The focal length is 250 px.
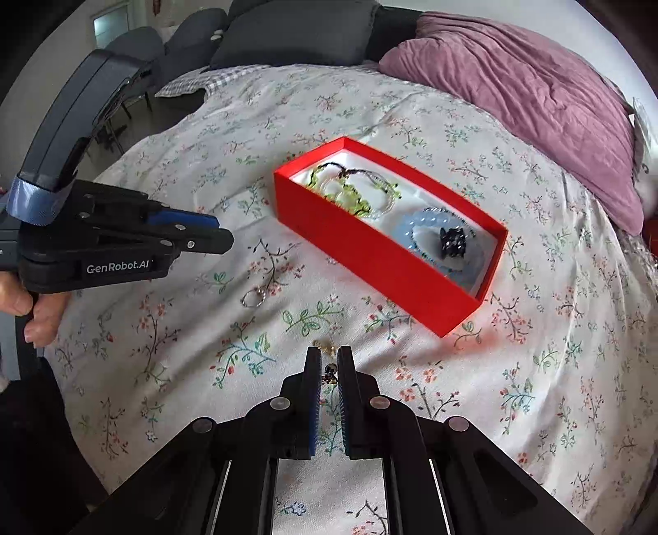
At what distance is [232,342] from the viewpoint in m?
0.168

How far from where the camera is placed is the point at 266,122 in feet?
1.083

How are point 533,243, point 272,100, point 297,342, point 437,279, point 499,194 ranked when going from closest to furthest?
point 437,279 → point 297,342 → point 533,243 → point 499,194 → point 272,100

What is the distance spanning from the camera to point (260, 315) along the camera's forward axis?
18.2 cm

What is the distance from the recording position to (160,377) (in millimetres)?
146

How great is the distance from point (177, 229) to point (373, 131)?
30.6 cm

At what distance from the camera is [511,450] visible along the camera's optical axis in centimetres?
12.8

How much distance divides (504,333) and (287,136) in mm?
350

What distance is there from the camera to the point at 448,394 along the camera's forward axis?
153 millimetres

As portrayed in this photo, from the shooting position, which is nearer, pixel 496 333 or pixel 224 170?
pixel 496 333

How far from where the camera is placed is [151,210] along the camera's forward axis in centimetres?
13.8

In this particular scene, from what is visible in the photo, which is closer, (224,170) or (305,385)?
(305,385)

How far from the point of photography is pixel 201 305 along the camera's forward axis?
181mm

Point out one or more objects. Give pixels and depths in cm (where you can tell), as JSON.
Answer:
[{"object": "purple pillow", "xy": [535, 103]}, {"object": "red box", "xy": [370, 251], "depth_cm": 17.0}, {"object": "silver ring", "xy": [253, 297]}, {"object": "tiny dark earring", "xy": [330, 375], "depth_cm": 16.3}]

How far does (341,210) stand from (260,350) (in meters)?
0.110

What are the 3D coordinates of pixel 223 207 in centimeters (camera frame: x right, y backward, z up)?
(-10.6, -22.6, 8.1)

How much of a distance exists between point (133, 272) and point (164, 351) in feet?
0.306

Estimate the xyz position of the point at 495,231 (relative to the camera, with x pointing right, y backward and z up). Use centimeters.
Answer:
(13.9, -17.6, 4.9)
